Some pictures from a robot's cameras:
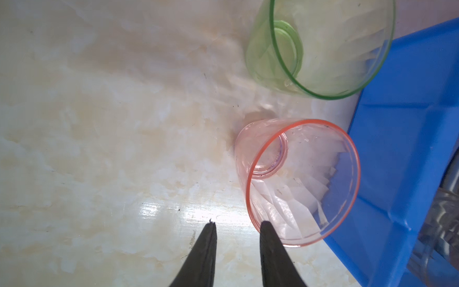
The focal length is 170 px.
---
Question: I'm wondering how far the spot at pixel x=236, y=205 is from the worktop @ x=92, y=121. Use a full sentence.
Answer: A string stretched from the worktop @ x=92, y=121 to the spot at pixel x=236, y=205 would measure 167 mm.

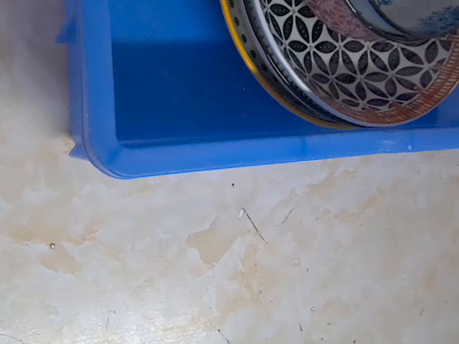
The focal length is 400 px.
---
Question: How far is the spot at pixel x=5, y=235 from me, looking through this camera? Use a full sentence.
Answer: Along the camera's viewing axis, the spot at pixel x=5, y=235 is 217 mm out.

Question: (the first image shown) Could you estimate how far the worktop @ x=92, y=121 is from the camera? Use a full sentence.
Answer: The range from the camera to the worktop @ x=92, y=121 is 165 mm.

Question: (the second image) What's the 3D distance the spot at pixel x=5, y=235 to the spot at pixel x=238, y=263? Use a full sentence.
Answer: The straight-line distance between the spot at pixel x=5, y=235 and the spot at pixel x=238, y=263 is 172 mm.

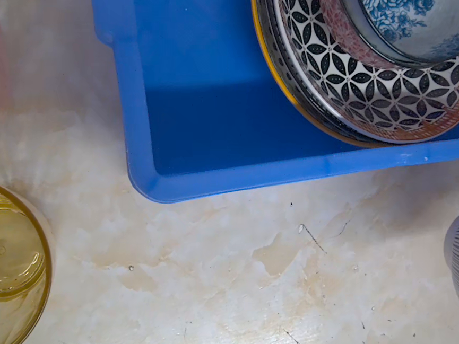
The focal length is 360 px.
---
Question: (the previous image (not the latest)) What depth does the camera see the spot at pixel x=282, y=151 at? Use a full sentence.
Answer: The estimated depth of the spot at pixel x=282, y=151 from the camera is 207 mm.

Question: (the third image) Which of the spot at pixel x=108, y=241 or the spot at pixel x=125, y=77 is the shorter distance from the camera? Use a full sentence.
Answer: Checking the spot at pixel x=108, y=241 against the spot at pixel x=125, y=77, the one with less depth is the spot at pixel x=125, y=77.

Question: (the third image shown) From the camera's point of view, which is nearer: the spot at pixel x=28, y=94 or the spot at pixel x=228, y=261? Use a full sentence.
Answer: Of the two, the spot at pixel x=28, y=94 and the spot at pixel x=228, y=261, the one nearest the camera is the spot at pixel x=28, y=94.

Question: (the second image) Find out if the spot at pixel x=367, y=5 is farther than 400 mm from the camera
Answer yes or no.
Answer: No

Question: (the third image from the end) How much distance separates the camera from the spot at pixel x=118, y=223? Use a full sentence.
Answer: The z-distance from the camera to the spot at pixel x=118, y=223 is 190 mm.

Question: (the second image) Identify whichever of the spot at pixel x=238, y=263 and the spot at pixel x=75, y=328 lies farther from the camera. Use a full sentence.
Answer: Between the spot at pixel x=238, y=263 and the spot at pixel x=75, y=328, the greater distance from the camera belongs to the spot at pixel x=238, y=263.

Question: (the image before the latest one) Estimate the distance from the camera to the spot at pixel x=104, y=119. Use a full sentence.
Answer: The estimated depth of the spot at pixel x=104, y=119 from the camera is 154 mm.

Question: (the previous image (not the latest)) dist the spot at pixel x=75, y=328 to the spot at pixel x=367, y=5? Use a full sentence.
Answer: Measured in 3D, the distance from the spot at pixel x=75, y=328 to the spot at pixel x=367, y=5 is 241 mm.

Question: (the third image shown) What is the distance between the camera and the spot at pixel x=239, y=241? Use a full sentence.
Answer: Relative to the camera, the spot at pixel x=239, y=241 sits at a depth of 287 mm.

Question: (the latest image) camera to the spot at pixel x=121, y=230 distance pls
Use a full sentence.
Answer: The spot at pixel x=121, y=230 appears at a camera distance of 257 mm.

